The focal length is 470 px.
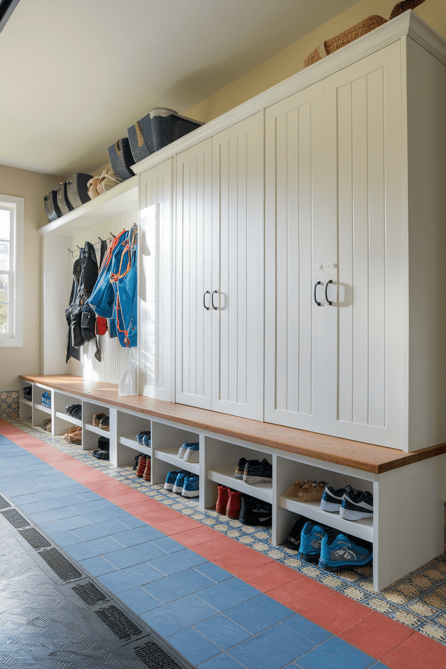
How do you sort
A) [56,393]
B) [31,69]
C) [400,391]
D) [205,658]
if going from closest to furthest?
[205,658]
[400,391]
[31,69]
[56,393]

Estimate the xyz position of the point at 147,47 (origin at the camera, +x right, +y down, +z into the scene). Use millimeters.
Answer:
(-512, -1933, 3182)

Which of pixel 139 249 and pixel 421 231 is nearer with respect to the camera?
pixel 421 231

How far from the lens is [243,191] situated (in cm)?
281

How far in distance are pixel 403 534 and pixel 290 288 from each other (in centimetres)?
126

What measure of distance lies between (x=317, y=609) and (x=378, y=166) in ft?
5.93

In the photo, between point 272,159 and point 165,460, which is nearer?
point 272,159

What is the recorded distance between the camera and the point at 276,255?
2564 mm

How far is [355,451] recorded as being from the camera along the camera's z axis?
1991mm

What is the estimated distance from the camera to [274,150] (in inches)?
103

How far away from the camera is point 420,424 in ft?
6.65

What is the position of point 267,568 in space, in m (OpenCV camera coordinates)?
(0.19, 1.00, 2.01)

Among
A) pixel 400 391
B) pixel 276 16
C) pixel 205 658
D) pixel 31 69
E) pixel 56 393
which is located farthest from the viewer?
pixel 56 393

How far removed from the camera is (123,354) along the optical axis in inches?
191

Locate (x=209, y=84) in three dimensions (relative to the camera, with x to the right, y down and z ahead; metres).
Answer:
(-0.10, -1.92, 3.63)

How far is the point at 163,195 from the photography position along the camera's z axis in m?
3.54

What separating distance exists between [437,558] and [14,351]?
5.06 meters

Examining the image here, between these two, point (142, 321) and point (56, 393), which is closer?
point (142, 321)

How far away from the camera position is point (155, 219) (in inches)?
142

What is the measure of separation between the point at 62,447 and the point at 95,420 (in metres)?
0.52

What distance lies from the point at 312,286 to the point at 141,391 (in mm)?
1946

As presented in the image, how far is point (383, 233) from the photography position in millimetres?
2059

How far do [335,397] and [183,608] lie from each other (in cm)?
111
